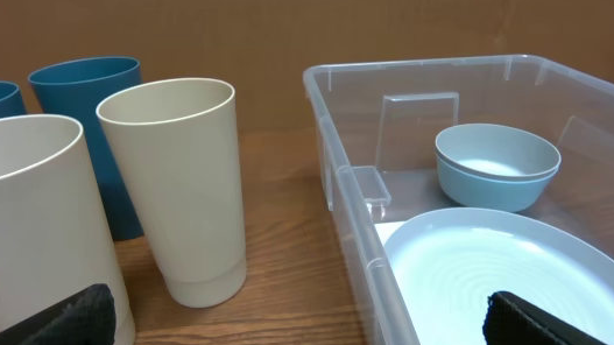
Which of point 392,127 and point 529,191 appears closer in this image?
point 529,191

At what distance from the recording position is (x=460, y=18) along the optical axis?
1.870 feet

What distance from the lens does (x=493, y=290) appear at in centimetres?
29.3

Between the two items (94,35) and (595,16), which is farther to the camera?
(595,16)

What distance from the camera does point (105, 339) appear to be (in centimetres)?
9.1

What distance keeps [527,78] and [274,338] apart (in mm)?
403

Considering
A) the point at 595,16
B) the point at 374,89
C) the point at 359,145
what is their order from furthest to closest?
the point at 595,16
the point at 359,145
the point at 374,89

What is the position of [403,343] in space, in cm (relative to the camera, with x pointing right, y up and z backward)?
(3.4, -6.1, -13.5)

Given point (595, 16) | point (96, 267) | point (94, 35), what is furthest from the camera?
point (595, 16)

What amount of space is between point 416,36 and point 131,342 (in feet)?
1.760

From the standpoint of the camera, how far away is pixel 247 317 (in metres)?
0.298

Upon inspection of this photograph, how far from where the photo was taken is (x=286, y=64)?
573mm

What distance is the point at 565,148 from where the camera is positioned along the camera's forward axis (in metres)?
0.415

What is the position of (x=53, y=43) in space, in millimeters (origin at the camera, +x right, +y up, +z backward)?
(-356, 180, -520)

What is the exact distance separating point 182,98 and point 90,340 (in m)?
0.233

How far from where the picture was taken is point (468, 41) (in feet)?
1.932

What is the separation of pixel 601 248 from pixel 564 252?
7.3 centimetres

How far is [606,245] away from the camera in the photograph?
1.168 feet

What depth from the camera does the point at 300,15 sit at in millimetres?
541

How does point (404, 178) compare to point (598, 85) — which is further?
point (404, 178)

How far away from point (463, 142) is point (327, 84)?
0.566ft

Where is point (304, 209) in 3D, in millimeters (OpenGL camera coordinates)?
(-3, -41, -423)

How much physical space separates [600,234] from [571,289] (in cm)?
11.9
